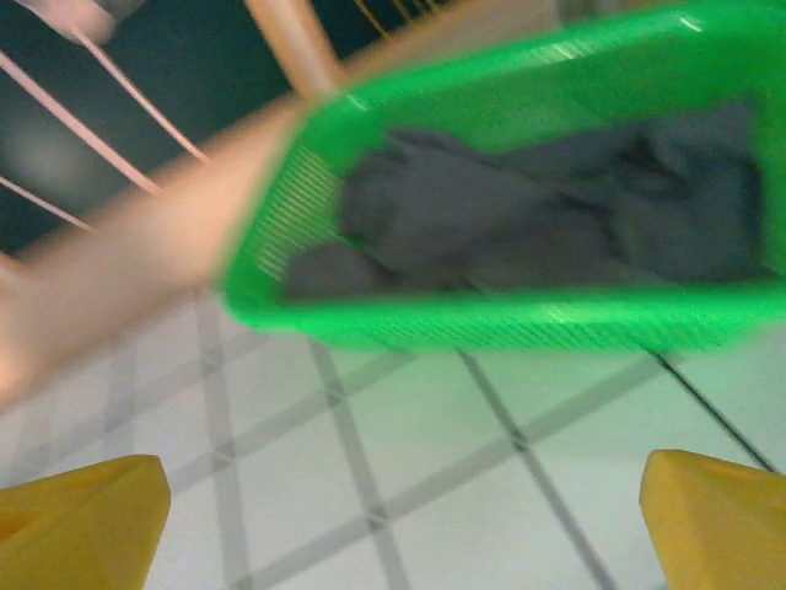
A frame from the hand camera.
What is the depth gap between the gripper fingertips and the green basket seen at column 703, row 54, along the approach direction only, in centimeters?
about 31.1cm
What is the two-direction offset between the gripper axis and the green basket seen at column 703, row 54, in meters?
0.215m to the right; 0.076m up
